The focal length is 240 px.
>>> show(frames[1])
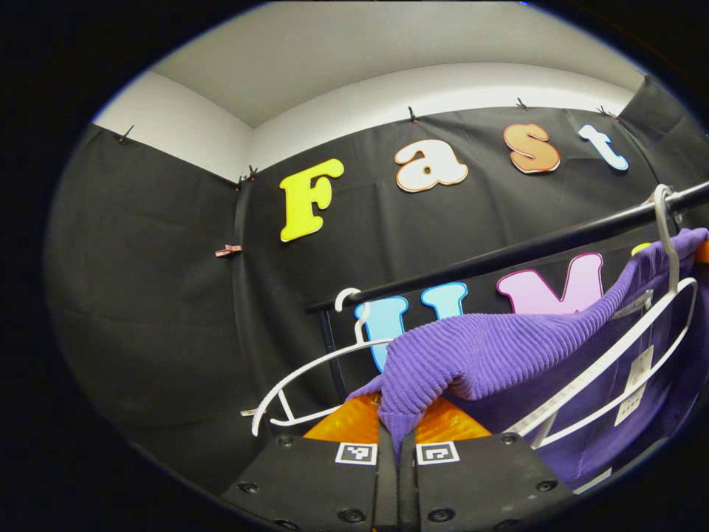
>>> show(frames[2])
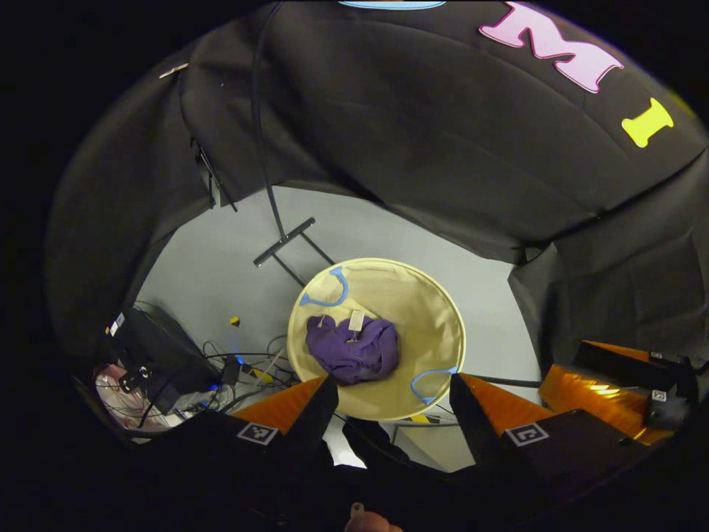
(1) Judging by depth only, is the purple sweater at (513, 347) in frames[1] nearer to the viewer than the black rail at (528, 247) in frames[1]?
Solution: Yes.
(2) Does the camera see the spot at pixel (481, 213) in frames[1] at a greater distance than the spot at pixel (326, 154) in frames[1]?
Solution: No.
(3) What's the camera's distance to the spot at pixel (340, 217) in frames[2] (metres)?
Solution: 1.000
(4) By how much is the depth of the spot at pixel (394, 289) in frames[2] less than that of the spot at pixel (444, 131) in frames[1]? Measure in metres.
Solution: 0.122
